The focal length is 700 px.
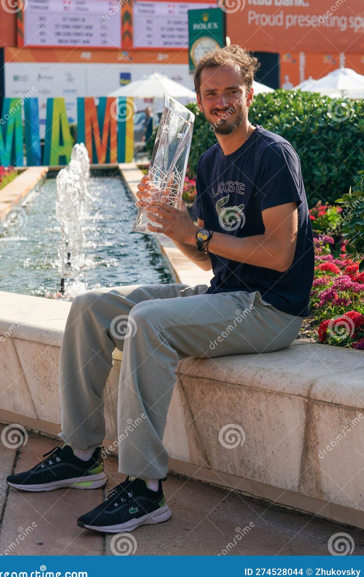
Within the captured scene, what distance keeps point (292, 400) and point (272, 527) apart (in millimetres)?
438

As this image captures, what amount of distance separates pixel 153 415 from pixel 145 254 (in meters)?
3.86

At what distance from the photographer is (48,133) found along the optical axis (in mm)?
15864

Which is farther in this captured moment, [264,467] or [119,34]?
[119,34]

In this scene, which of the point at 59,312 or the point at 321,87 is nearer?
the point at 59,312

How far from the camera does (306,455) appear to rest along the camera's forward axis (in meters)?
2.33

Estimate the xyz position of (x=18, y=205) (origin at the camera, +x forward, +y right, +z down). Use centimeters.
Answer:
(946, -220, -111)

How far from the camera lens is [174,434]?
8.94ft

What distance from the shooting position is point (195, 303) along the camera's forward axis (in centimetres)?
250

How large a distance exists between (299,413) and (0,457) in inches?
53.6

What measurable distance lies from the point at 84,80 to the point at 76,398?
1928cm

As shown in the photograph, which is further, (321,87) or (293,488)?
(321,87)

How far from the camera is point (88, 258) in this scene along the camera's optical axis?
20.0 feet

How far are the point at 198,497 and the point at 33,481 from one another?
624mm

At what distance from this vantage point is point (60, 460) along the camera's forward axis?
268 centimetres

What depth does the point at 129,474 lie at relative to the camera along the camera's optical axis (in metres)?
2.34

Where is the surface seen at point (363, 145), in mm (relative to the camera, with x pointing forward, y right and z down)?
(5888, 1523, -1196)

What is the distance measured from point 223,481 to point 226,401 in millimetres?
355

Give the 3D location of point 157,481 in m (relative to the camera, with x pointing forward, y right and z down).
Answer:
(2.39, -0.08, 0.66)

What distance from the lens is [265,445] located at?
2.44 meters

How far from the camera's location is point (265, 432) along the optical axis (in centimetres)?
243

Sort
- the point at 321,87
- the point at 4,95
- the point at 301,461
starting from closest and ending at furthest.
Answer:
the point at 301,461 < the point at 321,87 < the point at 4,95

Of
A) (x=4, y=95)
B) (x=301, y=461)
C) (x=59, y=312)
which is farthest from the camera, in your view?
(x=4, y=95)
